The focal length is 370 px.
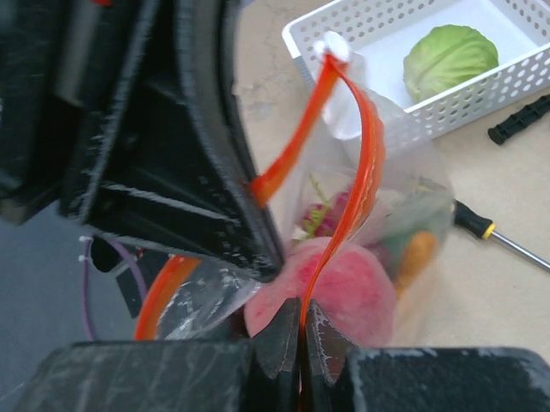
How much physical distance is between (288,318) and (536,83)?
0.434 meters

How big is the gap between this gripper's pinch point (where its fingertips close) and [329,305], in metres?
0.017

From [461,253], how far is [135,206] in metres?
0.327

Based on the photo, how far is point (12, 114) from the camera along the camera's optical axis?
109 mm

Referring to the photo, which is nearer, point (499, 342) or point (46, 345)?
point (499, 342)

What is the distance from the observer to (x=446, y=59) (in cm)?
37.2

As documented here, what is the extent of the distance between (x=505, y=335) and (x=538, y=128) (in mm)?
233

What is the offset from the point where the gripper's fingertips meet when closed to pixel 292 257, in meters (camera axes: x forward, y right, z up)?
(0.025, -0.002, 0.014)

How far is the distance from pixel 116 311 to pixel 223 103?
0.421 metres

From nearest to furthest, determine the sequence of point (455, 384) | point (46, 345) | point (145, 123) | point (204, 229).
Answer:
point (455, 384)
point (145, 123)
point (204, 229)
point (46, 345)

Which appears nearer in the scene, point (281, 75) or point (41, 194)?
point (41, 194)

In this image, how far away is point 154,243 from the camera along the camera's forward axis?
15.2 cm

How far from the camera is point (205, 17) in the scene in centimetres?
10.3

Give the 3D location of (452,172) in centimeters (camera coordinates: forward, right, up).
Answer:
(40.3, 20.0, 3.7)

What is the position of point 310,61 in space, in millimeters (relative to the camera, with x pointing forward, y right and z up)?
(524, 51, 204)

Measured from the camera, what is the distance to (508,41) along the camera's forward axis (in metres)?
0.449

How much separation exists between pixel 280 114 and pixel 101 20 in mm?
447

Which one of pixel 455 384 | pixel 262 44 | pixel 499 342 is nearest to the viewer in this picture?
pixel 455 384

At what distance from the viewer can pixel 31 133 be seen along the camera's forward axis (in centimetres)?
11.1

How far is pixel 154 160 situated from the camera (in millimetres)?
139

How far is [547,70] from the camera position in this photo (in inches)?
14.74

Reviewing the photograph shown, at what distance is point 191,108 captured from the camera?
120 millimetres

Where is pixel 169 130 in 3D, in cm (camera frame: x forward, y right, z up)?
(13.2, -3.6, 2.6)

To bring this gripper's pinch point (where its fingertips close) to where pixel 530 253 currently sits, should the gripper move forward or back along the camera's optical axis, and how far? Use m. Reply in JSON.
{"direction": "forward", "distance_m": 0.189}

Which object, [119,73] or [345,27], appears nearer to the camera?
[119,73]

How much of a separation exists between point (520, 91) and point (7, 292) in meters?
0.709

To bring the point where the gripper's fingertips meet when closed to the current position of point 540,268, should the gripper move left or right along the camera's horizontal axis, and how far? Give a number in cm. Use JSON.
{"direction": "right", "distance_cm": 24.3}
